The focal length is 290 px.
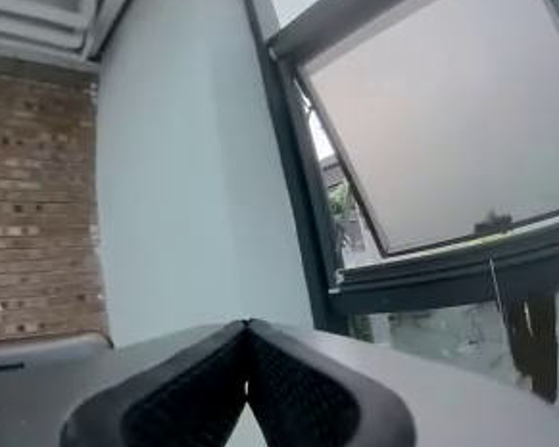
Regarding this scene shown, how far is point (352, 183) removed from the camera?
101.0 centimetres

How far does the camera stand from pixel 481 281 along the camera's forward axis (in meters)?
0.58

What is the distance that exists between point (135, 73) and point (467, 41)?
1239mm

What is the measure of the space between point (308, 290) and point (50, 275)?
3.999 ft

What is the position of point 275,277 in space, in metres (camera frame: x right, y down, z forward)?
(-0.009, 0.135, 0.734)

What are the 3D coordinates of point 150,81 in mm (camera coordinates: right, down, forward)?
(-483, -529, 943)

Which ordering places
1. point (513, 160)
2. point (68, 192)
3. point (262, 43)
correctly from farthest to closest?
1. point (68, 192)
2. point (262, 43)
3. point (513, 160)

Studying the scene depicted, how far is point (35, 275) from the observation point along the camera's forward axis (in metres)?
1.11

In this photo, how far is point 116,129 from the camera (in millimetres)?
1195

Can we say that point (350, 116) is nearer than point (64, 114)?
Yes

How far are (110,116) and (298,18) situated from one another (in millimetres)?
1057

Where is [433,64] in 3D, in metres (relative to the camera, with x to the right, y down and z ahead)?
(0.467, -0.453, 0.736)

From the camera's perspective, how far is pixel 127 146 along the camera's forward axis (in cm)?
108.7

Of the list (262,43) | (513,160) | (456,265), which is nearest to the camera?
(456,265)

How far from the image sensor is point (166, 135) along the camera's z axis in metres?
0.86

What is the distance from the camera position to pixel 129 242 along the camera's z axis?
1073mm

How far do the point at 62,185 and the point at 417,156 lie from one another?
5.316ft

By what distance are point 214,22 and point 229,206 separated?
2.041 feet

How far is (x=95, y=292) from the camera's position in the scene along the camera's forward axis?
131.8cm

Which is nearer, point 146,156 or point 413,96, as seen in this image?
point 413,96

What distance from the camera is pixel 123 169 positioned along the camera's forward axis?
3.648 ft

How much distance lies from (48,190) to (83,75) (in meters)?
0.78

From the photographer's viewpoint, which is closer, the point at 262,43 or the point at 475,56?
the point at 475,56
